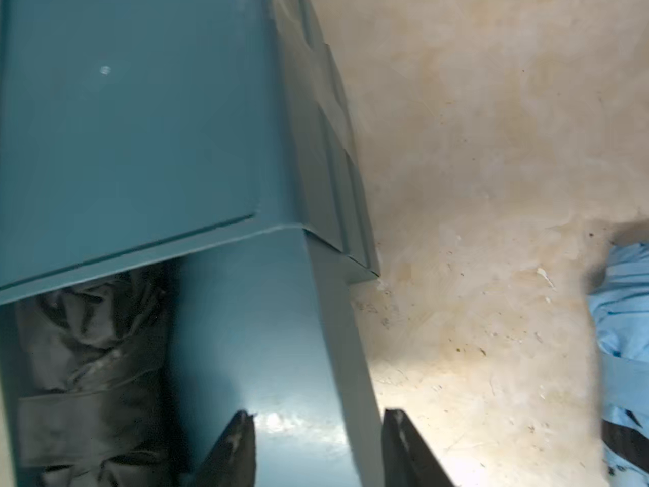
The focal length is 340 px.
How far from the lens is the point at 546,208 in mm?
309

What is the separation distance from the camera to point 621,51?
0.313m

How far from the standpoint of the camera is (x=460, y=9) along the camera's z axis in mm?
361

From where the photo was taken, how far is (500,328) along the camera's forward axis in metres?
0.303

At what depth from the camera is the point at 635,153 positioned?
0.976ft

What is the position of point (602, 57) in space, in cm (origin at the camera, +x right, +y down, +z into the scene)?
(24.8, -15.6, 31.7)

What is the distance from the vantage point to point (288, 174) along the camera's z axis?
5.11 inches

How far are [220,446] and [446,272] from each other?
280 millimetres

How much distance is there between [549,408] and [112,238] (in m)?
0.330

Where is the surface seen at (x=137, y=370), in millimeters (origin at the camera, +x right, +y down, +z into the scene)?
(-99, 62, 175)

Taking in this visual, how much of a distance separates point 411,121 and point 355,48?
0.364ft

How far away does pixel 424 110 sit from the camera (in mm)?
353

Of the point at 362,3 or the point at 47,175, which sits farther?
the point at 362,3

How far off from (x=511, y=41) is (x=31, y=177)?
1.335 ft

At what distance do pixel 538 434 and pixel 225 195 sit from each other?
0.302 m

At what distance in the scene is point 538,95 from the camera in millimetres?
326

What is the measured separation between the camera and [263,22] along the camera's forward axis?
143 mm

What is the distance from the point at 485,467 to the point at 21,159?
37.9 centimetres

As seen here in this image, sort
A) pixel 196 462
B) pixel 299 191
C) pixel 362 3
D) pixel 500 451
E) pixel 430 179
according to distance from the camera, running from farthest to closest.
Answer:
pixel 362 3 → pixel 430 179 → pixel 500 451 → pixel 196 462 → pixel 299 191

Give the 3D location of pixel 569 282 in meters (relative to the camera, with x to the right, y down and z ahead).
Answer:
(0.201, 0.029, 0.295)

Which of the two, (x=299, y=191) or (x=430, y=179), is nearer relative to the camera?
(x=299, y=191)

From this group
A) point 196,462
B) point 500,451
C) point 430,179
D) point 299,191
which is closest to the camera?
point 299,191

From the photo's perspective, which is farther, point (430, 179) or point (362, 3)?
point (362, 3)
